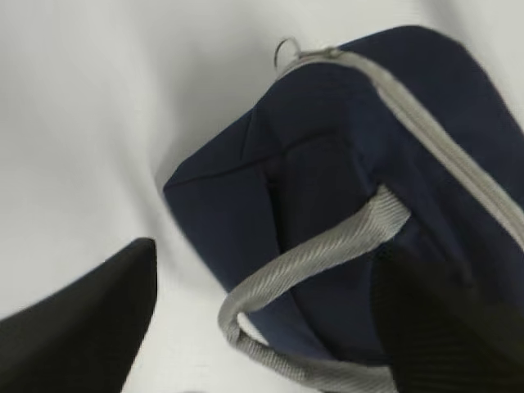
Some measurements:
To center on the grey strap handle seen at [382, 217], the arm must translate right.
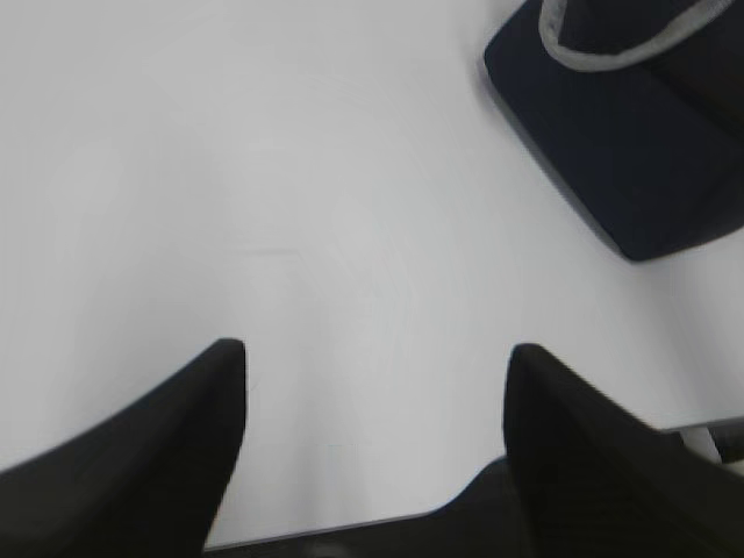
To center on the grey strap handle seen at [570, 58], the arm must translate right.
